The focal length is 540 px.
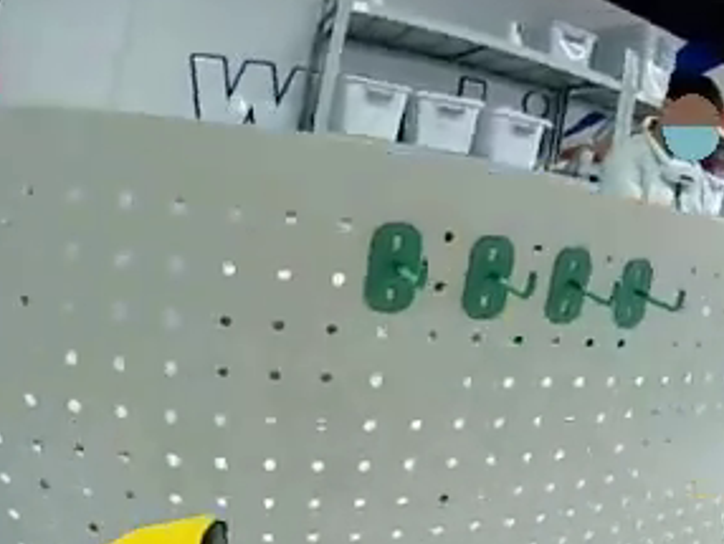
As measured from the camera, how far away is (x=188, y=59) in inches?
96.02

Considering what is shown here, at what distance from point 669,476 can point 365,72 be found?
266.2cm

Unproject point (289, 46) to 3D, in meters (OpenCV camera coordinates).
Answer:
(-0.408, -1.140, 2.573)

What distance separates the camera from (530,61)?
2.393 m

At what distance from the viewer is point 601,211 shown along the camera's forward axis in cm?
28.0

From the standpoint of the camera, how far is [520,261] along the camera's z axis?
275 mm

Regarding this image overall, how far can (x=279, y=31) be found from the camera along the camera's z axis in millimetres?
2542

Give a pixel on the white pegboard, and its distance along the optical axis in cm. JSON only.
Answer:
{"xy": [165, 383], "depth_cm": 24.7}

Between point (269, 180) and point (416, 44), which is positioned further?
point (416, 44)

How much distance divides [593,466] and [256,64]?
2609mm

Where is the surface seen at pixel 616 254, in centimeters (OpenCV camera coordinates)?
(14.8, -1.1, 28.8)

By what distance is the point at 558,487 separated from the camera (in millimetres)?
317

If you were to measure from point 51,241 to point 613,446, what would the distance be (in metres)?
0.356

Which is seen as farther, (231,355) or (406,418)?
(406,418)

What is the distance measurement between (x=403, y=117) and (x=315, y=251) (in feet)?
7.215

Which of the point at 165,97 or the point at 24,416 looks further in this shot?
the point at 165,97

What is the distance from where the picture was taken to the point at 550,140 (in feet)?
10.065

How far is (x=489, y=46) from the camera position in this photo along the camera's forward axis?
229.7 centimetres
